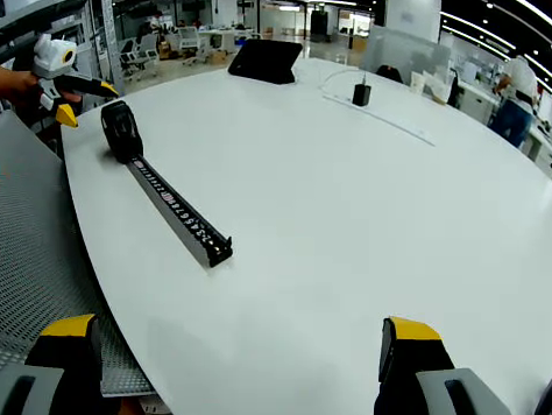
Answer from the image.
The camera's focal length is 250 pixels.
The distance from the camera to the blade at <178, 210> comes out to 23.9 cm.
The vector from the blade at <178, 210> to the point at <177, 285> has a length of 8.5 cm.
Along the camera's viewing axis, the point at <284, 380> is 14.1 cm out.
Of the point at <41, 211> and the point at <291, 75>, the one farther from the camera is the point at <291, 75>.
Seen from the camera, the point at <165, 34> lies at a depth of 344.5 cm.
The point at <136, 27> appears at a camera distance of 346.4 cm.
The z-distance from the camera to the point at <292, 98> is 52.4 cm.
